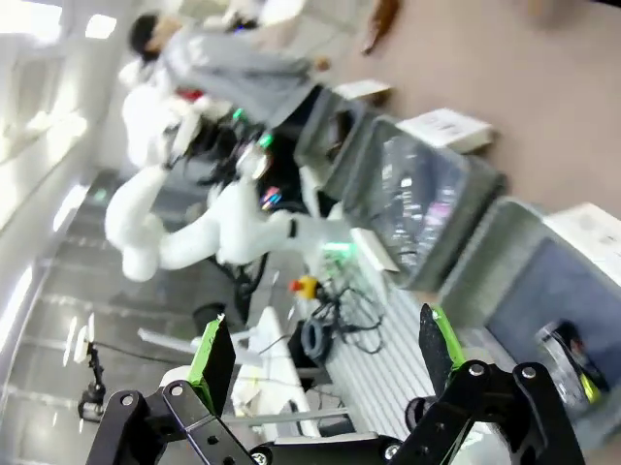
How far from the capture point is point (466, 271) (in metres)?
0.43

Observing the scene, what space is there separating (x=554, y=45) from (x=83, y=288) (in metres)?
4.00

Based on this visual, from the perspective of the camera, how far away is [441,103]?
0.63 metres

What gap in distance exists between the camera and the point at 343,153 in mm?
740

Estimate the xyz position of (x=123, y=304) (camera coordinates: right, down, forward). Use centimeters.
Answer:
(-200.5, 68.8, 327.6)

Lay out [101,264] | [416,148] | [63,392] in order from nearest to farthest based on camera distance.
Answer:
[416,148] < [63,392] < [101,264]

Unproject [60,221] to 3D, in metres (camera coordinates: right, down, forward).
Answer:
(-3.156, -0.220, 3.568)

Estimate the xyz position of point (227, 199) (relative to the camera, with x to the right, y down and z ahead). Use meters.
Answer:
(-0.231, -0.106, 0.905)

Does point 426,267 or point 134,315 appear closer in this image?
point 426,267

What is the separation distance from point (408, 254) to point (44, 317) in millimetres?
3380

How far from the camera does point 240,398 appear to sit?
4.481 ft

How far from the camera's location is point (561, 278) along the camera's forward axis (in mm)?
376

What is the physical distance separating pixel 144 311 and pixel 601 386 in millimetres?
3787

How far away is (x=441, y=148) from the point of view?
0.49 m

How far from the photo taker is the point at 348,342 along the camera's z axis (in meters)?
1.00

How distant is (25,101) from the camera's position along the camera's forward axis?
2155mm

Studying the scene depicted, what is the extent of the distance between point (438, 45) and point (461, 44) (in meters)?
0.07

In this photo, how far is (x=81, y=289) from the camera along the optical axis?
3103 mm

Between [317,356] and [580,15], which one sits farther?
[317,356]

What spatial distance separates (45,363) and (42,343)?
223 millimetres

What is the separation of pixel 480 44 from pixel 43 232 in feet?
13.69

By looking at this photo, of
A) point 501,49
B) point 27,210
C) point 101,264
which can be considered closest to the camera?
point 501,49
